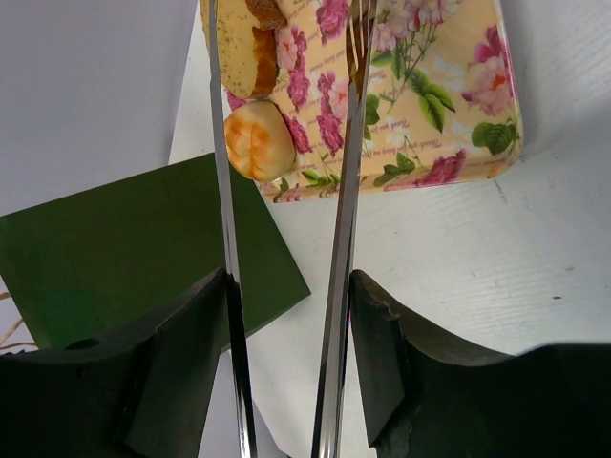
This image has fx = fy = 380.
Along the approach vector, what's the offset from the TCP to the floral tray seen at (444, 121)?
Approximately 11.4 centimeters.
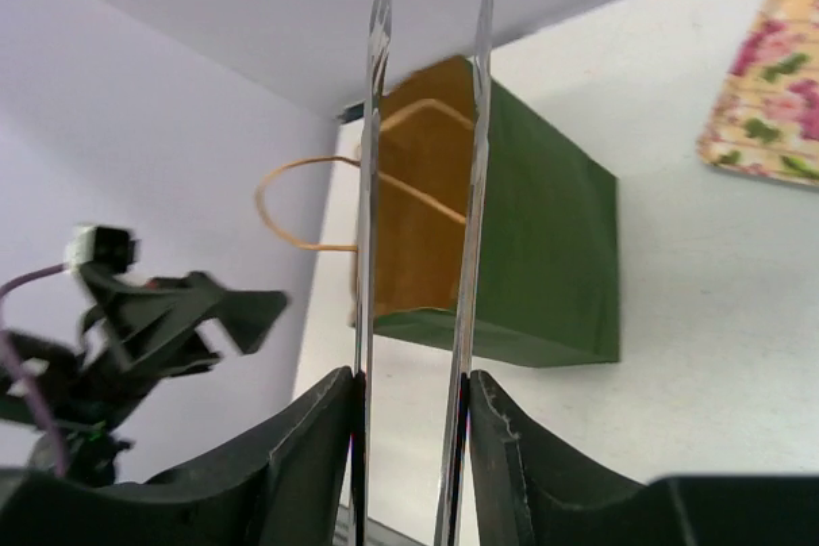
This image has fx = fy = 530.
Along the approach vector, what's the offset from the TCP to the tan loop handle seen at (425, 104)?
Approximately 31.8 centimeters.
